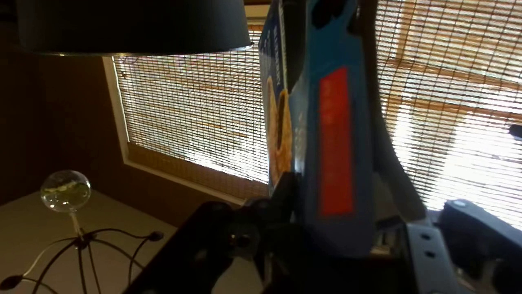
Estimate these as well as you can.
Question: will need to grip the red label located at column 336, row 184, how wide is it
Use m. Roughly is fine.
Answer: approximately 0.01 m

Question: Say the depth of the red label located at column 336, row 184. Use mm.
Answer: approximately 103 mm

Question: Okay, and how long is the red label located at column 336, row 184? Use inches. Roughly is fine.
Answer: approximately 2 in

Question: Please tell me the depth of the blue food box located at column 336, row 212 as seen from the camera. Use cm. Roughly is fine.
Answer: approximately 10 cm

